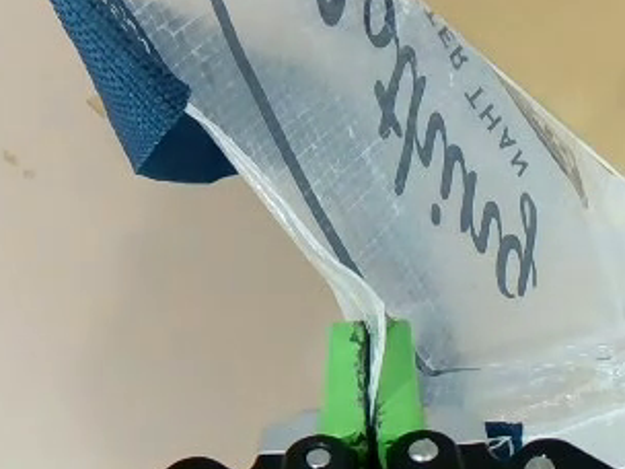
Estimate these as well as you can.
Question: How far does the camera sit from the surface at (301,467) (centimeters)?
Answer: Around 10.7 cm

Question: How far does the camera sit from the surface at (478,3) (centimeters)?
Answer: Around 17.1 cm

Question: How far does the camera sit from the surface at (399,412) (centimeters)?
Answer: Around 12.2 cm

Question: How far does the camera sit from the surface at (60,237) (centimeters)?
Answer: Around 39.5 cm

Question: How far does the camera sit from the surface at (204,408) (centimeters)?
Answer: Around 41.5 cm

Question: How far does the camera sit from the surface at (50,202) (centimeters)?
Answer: Around 39.0 cm

